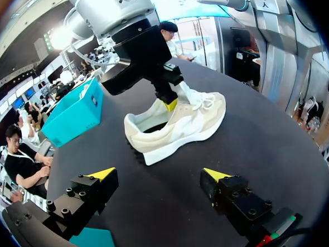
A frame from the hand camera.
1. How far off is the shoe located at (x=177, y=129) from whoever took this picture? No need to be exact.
approx. 9 in
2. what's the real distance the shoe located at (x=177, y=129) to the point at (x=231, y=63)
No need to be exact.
approx. 82 in
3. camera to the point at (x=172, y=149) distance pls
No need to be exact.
approx. 11 in
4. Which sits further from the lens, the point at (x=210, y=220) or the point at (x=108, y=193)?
the point at (x=210, y=220)
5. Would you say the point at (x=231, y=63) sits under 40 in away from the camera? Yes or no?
no
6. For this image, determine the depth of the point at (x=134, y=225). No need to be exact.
approx. 7 in
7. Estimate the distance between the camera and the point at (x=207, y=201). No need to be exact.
approx. 7 in
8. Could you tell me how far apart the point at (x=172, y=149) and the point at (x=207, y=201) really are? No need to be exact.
approx. 6 in
